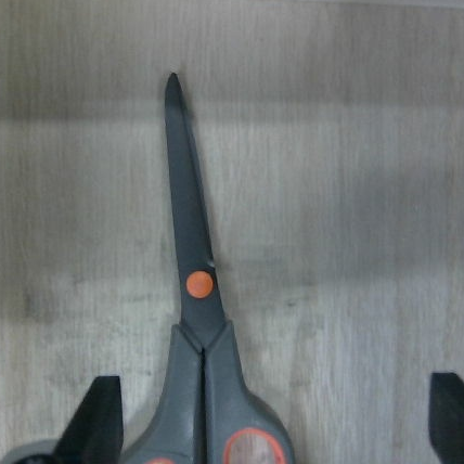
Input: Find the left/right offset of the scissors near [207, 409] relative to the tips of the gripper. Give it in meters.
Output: left: 0.022
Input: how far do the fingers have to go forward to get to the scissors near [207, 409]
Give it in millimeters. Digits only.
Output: 24
